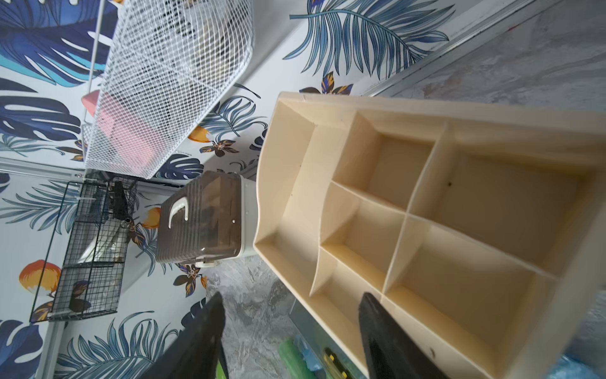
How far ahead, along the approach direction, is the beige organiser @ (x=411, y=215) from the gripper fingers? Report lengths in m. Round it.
Close to 0.03 m.
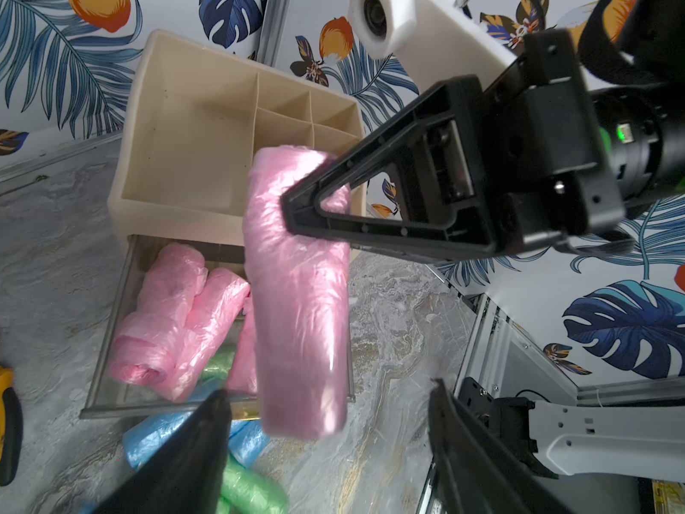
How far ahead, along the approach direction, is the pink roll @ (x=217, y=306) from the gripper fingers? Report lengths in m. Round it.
Close to 0.14 m.
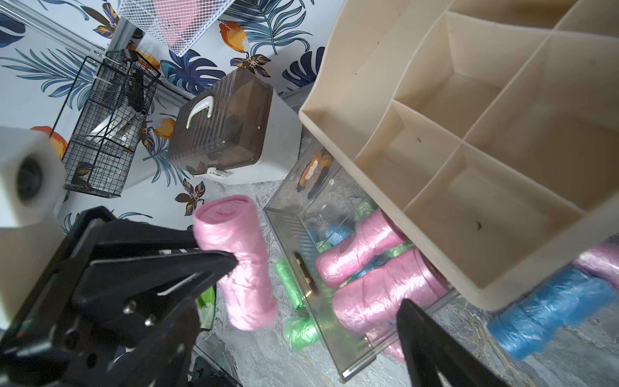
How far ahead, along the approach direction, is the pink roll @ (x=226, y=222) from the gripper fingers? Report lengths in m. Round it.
Close to 0.06 m.
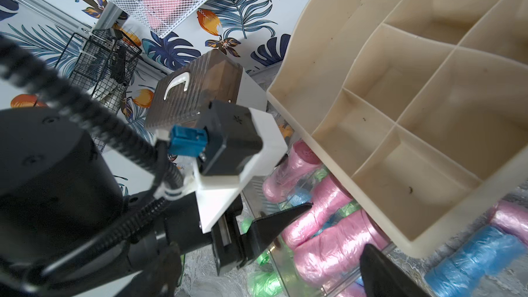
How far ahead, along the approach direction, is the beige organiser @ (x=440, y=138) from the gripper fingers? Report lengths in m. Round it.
Close to 0.07 m.
